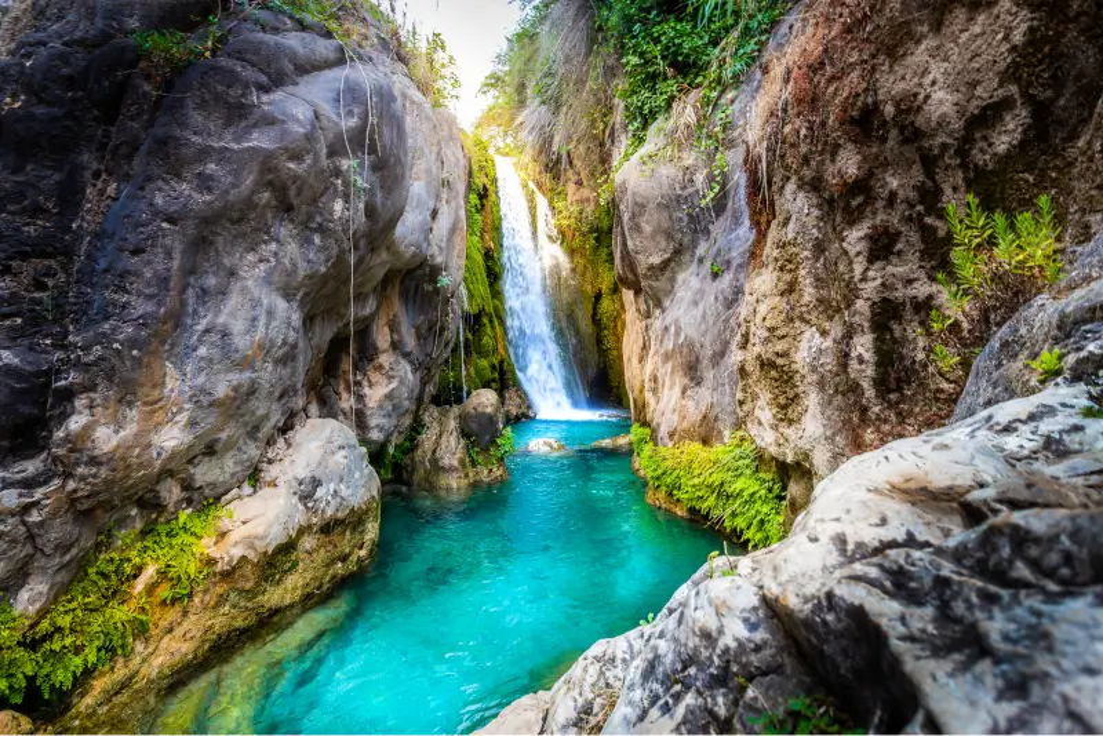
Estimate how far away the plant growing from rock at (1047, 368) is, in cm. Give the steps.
Edge pixels: (1034, 374), (1063, 355)
Physical size ≈ 14.7 cm
Size in pixels = sqrt((1063 - 1034)^2 + (374 - 355)^2) = 35 px
Focal length ≈ 500 px
Depth = focal length * physical size / size in pixels = 500 * 14.7 / 35 = 210.0 cm
